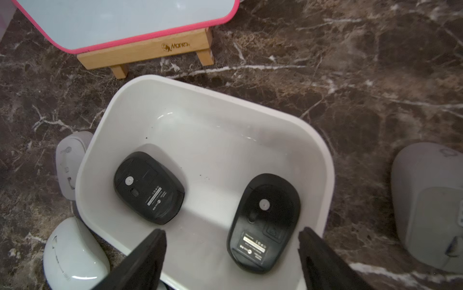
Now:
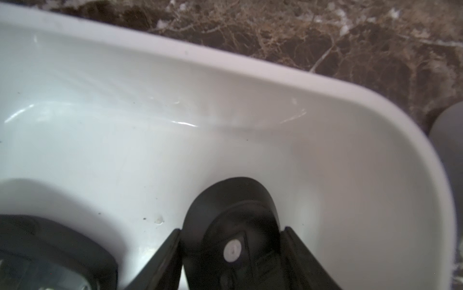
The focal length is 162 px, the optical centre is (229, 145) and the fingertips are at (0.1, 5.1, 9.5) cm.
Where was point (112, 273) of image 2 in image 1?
[182, 194]
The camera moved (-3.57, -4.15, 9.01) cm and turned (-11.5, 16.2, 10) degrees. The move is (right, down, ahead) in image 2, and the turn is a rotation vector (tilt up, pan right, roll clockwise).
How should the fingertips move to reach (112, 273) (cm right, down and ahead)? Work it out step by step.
Same point in image 1: (182, 194)
Lens distortion: small
Corrected for the turn = (182, 194) rotated by (11.5, -16.2, -10) degrees = (138, 176)
Parallax in y = 176 - 273 = -97 px
Pixels from centre = 176 - 145 = 31 px
Depth = (focal length × move down - pixels from centre × move ahead) / parallax = (162 × (-4.15) - 31 × 9.01) / (-97) = (-672.3 - 279.31) / (-97) = -951.61 / (-97) = 9.8 cm
Right of the camera ≈ -7.1 cm
Down from the camera ≈ 7.2 cm
From the fingertips = (right, down, depth) - fingertips = (-7.1, 7.2, 9.8) - (0.1, 5.1, 9.5) = (-7.2, 2.1, 0.3) cm
Between the fingers? no
